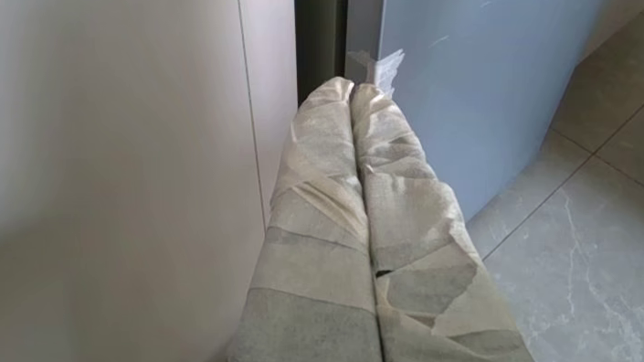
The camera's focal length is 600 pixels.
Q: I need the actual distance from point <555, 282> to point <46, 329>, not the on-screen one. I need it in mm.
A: 952mm
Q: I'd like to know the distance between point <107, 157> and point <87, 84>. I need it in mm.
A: 87mm
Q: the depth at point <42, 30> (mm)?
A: 410mm
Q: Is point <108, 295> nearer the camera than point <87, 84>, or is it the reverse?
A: point <87, 84>
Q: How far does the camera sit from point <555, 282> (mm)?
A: 1220mm
